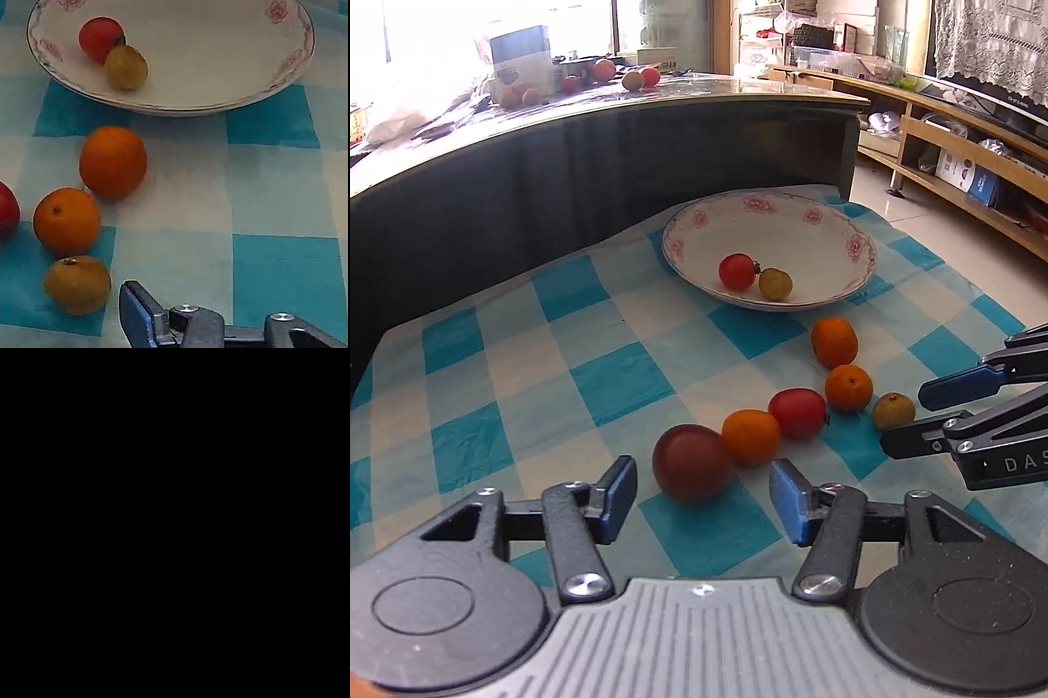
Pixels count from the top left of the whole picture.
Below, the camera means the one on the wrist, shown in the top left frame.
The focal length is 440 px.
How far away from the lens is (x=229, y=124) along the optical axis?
25.3cm

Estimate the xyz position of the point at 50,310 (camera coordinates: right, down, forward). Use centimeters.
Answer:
(-5.2, 6.0, 17.8)

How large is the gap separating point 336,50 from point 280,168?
0.423ft

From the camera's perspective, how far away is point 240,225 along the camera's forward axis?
21.2 centimetres

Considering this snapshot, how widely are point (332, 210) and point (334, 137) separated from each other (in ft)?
0.171

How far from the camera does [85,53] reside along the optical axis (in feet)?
0.894

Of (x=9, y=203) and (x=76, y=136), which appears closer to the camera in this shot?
(x=9, y=203)

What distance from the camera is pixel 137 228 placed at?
208mm

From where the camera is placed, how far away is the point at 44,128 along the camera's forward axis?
0.247 m

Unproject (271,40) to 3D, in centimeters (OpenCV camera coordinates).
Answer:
(6.9, -8.8, 28.3)

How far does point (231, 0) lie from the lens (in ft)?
1.022

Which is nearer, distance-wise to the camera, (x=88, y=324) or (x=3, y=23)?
(x=88, y=324)

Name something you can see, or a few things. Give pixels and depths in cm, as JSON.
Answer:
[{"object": "floral white plate", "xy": [283, 3], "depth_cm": 28.6}, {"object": "small yellow-brown fruit", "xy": [125, 67], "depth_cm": 24.4}, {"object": "small brown fruit", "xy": [77, 284], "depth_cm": 16.6}, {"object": "red tomato", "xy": [101, 37], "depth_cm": 25.6}]

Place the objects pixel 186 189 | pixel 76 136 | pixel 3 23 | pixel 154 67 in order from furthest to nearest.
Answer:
1. pixel 3 23
2. pixel 154 67
3. pixel 76 136
4. pixel 186 189

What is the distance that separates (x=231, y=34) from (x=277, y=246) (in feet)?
0.518

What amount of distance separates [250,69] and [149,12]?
0.091 meters

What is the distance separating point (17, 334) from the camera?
17.0 cm

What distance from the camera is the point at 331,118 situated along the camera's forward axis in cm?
26.1
